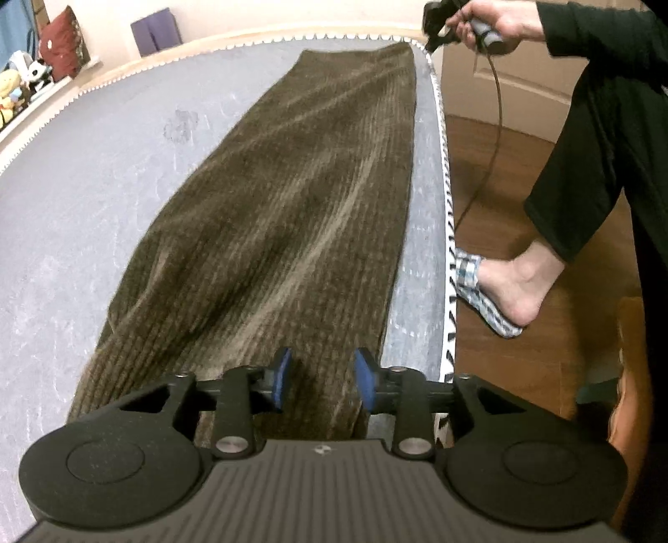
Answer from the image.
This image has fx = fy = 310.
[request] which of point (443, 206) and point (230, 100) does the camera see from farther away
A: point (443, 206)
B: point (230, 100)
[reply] B
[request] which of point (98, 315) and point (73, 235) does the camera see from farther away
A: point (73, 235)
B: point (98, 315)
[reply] A
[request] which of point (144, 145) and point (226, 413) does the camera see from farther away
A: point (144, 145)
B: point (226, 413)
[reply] A
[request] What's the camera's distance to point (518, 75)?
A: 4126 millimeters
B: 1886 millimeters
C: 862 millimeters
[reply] C
